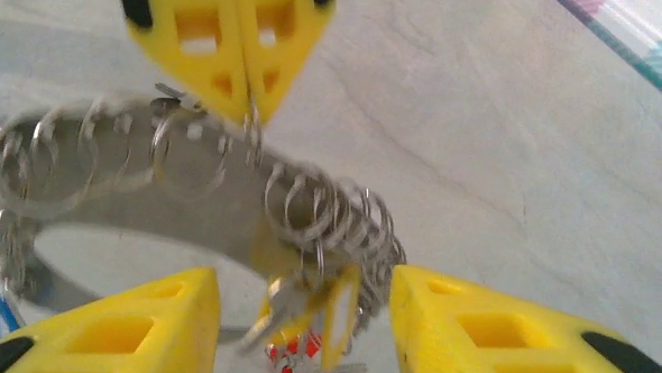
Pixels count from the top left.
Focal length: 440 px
Specify the displacement of the fingertips to the yellow tag at <341, 305>, resolved along the gripper's left-right, up-down and forward-back axes.
[A] 0.014 meters right, 0.056 meters up and 0.046 meters forward
[B] 0.014 meters right, 0.056 meters down and 0.046 meters forward
[B] 0.014 meters right, 0.056 meters down and 0.046 meters forward
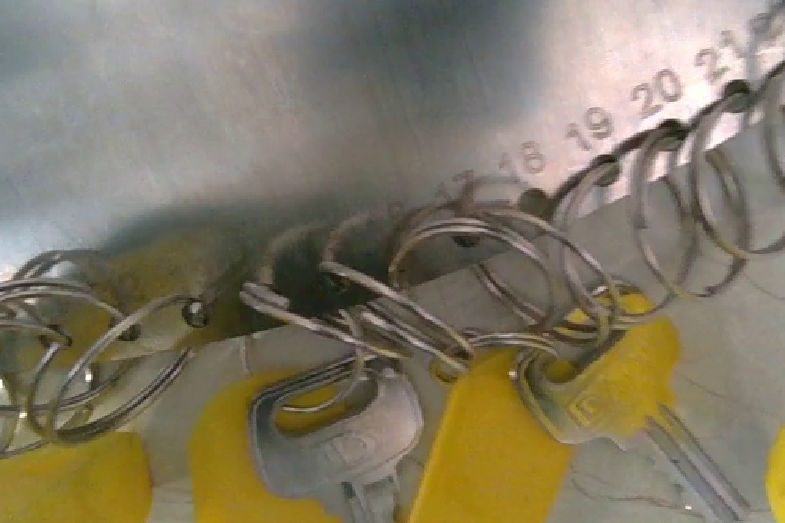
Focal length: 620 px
Specify the displacement of the fingertips to the silver key at <341, 464>, resolved along the gripper's left-right, up-down and forward-back axes.
0.018 meters left, 0.002 meters down and 0.001 meters forward.
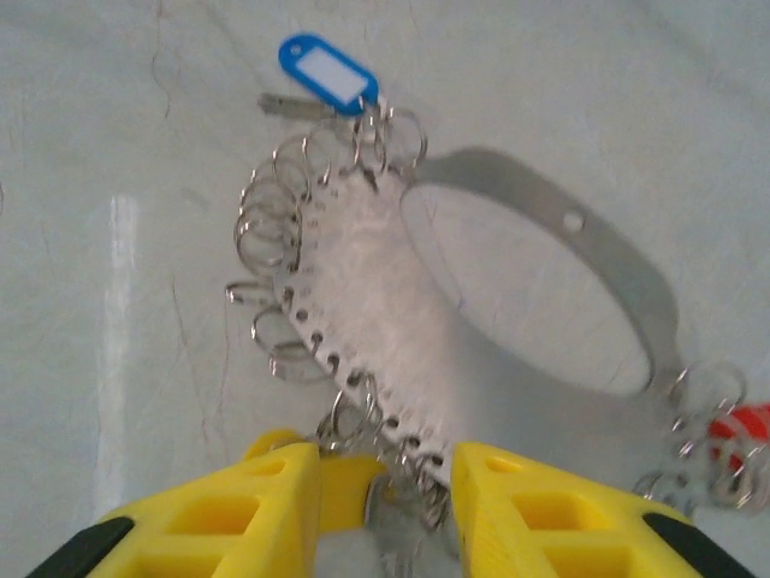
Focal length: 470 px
Specify the displacement of the fingertips to the blue tag, resolved along the gripper's left-right, up-down and forward-back axes.
[A] 0.032 meters left, 0.072 meters down and 0.153 meters forward
[B] 0.032 meters left, 0.072 meters up and 0.153 meters forward
[C] 0.032 meters right, 0.072 meters up and 0.153 meters forward
[D] 0.032 meters right, 0.072 meters down and 0.153 meters forward
[B] 0.032 meters left, 0.072 meters up and 0.153 meters forward
